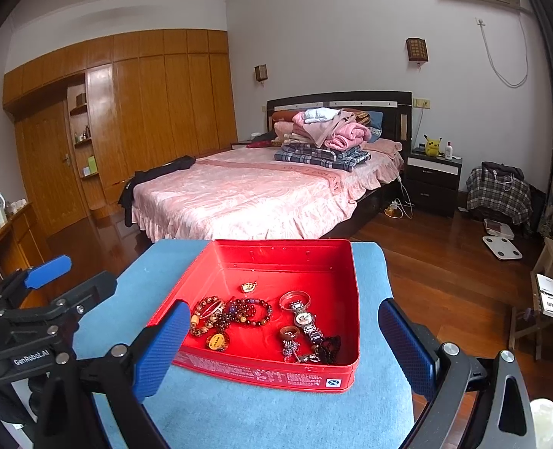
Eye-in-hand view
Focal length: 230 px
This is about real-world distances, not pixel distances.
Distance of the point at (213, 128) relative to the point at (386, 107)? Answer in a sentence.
My estimate is 2.56 meters.
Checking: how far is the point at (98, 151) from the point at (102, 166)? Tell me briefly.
About 0.22 meters apart.
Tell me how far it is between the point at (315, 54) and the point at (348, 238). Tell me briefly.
About 2.20 meters apart.
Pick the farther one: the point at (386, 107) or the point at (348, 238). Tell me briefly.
The point at (386, 107), by depth.
